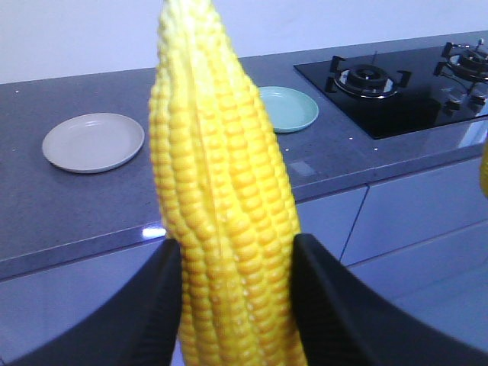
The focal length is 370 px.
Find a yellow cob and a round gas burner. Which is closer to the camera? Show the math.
Yellow cob: at (227, 203), depth ~ 10.7 cm
Round gas burner: at (363, 80), depth ~ 102.3 cm
Comparison: 10.7 < 102.3
Closer: yellow cob
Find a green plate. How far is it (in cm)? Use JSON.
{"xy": [292, 110], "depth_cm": 94.7}
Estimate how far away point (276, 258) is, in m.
0.112
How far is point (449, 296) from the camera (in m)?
1.468
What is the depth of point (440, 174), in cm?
91.7
